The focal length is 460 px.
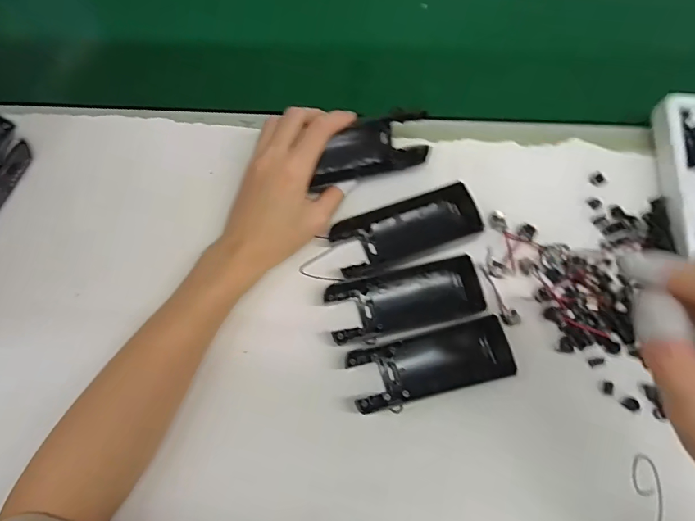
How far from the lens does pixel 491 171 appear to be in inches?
15.12

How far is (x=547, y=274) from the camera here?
0.37 metres

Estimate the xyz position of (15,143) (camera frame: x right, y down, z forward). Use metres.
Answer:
(-0.269, -0.095, 0.346)

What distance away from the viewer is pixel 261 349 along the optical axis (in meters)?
0.34

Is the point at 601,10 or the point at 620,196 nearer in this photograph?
the point at 620,196

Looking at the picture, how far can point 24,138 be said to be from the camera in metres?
0.35

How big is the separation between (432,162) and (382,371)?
0.564 ft

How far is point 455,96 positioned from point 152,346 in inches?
15.35

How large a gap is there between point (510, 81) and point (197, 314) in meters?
0.39

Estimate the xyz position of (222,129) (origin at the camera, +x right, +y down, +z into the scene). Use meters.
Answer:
(-0.106, -0.111, 0.378)

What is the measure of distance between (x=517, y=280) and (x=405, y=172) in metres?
0.12

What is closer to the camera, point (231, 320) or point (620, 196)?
point (231, 320)

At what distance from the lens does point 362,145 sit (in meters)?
0.38

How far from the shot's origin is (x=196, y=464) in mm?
309

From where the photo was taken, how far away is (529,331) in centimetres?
35.2

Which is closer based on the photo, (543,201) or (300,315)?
(300,315)

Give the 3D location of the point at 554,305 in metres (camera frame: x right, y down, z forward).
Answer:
(0.151, 0.033, 0.355)

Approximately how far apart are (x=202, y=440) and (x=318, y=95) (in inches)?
14.35

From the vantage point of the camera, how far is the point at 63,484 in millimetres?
254

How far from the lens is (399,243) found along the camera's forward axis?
0.36 meters

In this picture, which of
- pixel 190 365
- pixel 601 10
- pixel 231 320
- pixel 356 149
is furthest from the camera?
pixel 601 10

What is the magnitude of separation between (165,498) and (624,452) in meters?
0.31

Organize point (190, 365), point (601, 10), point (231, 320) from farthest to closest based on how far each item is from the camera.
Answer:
point (601, 10)
point (231, 320)
point (190, 365)
